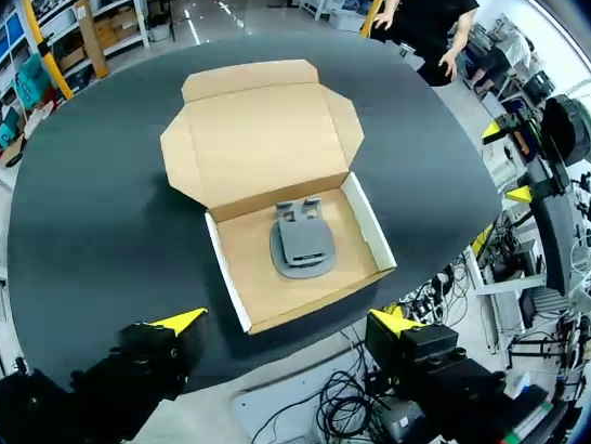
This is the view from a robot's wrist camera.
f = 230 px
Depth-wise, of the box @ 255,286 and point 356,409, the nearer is the box @ 255,286.
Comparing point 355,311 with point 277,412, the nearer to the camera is point 355,311.
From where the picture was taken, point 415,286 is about 31 centimetres away.
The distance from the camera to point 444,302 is 112 centimetres.
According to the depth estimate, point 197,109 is 25 centimetres from the camera.
